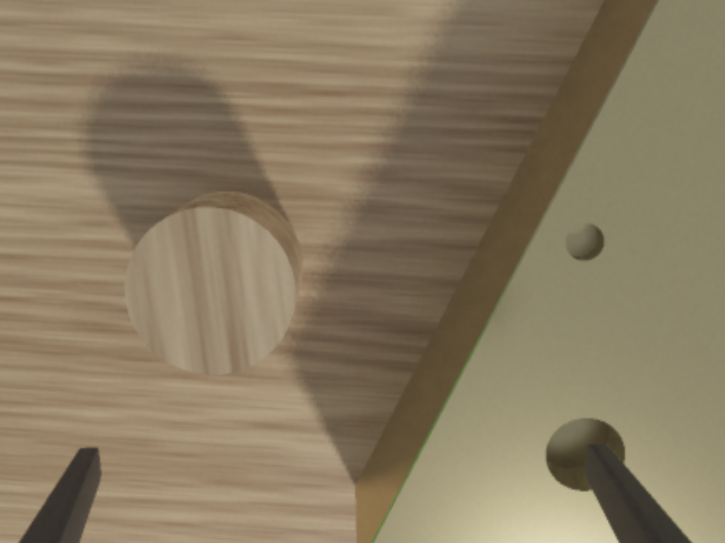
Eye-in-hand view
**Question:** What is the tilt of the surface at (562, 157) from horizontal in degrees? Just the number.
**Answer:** 90

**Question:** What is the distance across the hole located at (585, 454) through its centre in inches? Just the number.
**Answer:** 0.9

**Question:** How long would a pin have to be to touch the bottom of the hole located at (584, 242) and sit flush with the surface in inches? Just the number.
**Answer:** 0.2

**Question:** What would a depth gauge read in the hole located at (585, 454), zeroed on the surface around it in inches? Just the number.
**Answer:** 0.6

